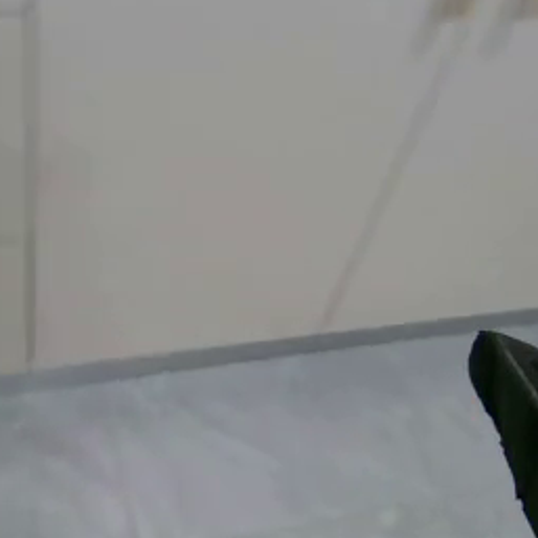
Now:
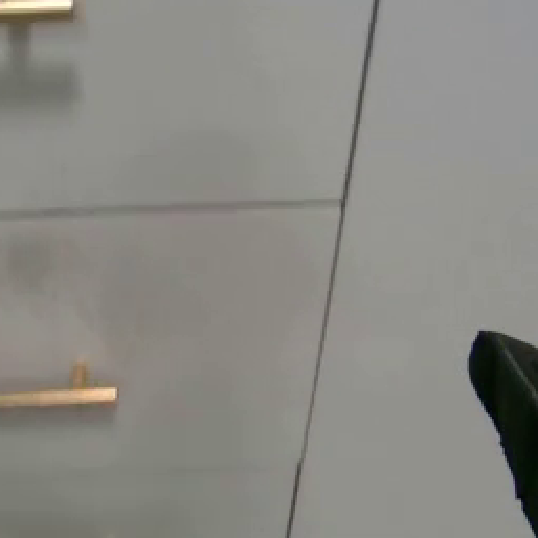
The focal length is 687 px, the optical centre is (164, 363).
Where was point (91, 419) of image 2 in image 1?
out of view
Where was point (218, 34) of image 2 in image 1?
out of view
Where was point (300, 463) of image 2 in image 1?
[30, 241]
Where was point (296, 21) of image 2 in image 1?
out of view
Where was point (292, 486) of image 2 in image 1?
[27, 263]
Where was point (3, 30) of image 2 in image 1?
out of view
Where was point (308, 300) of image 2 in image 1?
[16, 98]
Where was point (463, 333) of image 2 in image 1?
[129, 130]
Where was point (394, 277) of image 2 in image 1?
[74, 82]
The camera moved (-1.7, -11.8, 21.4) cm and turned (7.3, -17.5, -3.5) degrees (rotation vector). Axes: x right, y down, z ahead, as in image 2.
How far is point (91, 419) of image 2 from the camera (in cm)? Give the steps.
Same point in image 1: out of view, so can't triangulate
Estimated depth ≈ 48.7 cm
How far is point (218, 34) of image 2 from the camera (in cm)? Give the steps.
Same point in image 1: out of view, so can't triangulate
Estimated depth ≈ 31.3 cm
